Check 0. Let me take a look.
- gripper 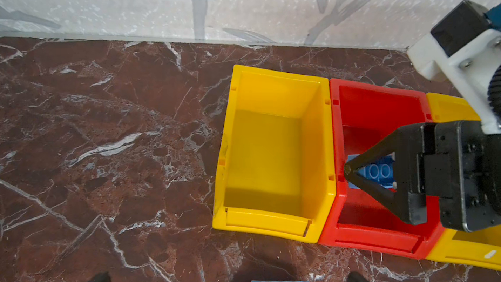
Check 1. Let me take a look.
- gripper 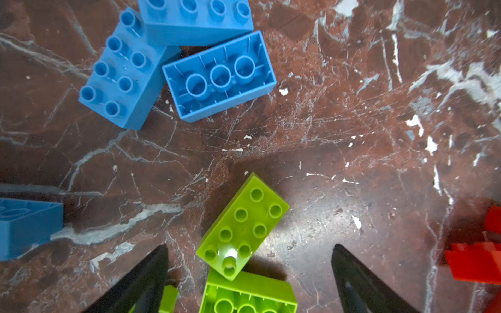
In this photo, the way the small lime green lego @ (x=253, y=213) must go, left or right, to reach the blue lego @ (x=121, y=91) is left.
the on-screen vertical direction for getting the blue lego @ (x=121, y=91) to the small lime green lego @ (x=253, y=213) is down
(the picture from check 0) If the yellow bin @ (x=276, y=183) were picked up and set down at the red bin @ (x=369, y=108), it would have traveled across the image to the right.
